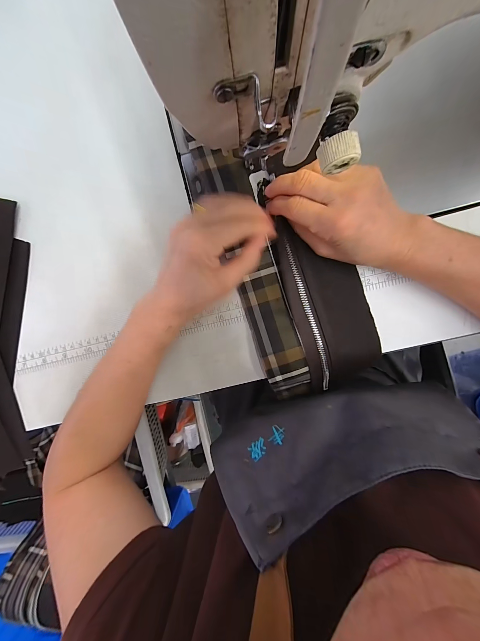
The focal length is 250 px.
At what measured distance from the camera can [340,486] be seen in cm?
16.1

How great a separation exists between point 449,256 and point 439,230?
24 mm

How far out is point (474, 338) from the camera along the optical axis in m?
0.485

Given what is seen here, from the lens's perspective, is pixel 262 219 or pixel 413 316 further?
pixel 413 316

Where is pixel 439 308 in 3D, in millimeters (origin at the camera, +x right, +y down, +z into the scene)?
(198, -11, 250)

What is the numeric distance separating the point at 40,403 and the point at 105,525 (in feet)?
0.574

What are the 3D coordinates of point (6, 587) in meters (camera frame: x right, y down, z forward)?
(-0.364, 0.417, 0.393)

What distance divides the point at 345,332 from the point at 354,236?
0.096 meters

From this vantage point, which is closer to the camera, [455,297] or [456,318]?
[455,297]

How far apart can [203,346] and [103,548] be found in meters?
0.179

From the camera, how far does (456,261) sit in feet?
0.668

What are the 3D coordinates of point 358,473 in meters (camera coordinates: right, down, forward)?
(0.077, 0.099, 0.163)

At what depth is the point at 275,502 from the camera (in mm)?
187

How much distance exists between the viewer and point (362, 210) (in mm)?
185

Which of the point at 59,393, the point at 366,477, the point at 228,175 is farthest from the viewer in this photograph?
the point at 59,393

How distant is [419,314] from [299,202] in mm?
168

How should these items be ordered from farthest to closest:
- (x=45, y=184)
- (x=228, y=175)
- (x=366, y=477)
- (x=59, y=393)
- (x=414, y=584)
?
(x=59, y=393) → (x=45, y=184) → (x=228, y=175) → (x=366, y=477) → (x=414, y=584)

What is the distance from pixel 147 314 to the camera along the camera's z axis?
21.8cm

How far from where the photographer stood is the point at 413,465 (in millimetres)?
155

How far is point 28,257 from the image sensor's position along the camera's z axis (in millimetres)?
271

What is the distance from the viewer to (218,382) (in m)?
0.273

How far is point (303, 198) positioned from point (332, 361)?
0.512 feet

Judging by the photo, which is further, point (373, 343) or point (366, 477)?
point (373, 343)
